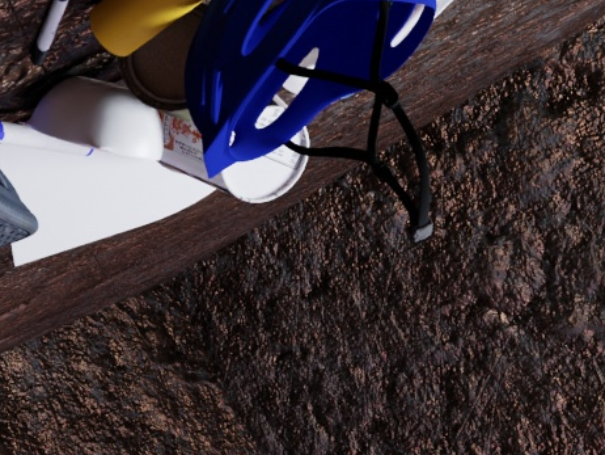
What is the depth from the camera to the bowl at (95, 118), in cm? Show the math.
Edge pixels: (34, 108), (162, 143)
Physical size across the line of sight ≈ 11.1 cm
Size in the image = sqrt((162 - 34)^2 + (143 - 108)^2) = 133 px
Focal length ≈ 1200 px
Depth = focal length * physical size / size in the image = 1200 * 11.1 / 133 = 100.2 cm
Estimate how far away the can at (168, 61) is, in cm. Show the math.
Edge pixels: (205, 4), (186, 118)
Physical size across the line of sight ≈ 9.1 cm
Size in the image = sqrt((205 - 186)^2 + (118 - 4)^2) = 116 px
Depth = focal length * physical size / size in the image = 1200 * 9.1 / 116 = 94.1 cm
